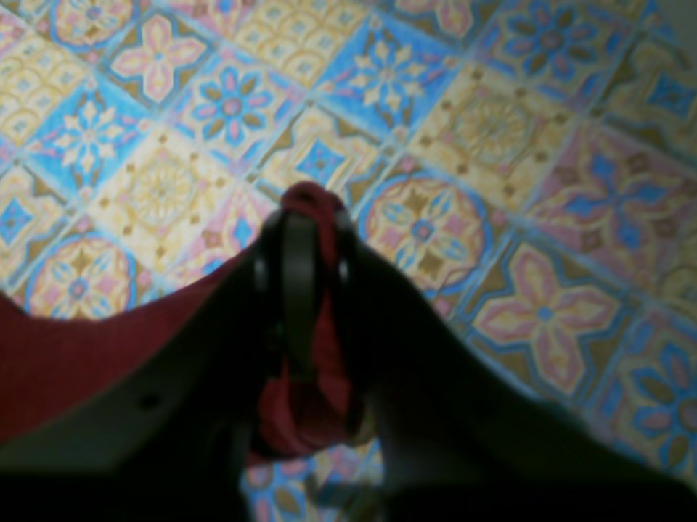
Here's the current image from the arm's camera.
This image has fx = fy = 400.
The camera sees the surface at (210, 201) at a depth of 0.285 m.
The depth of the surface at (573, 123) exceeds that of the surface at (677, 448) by 0.060 m.
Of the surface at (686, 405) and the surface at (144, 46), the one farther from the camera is the surface at (144, 46).
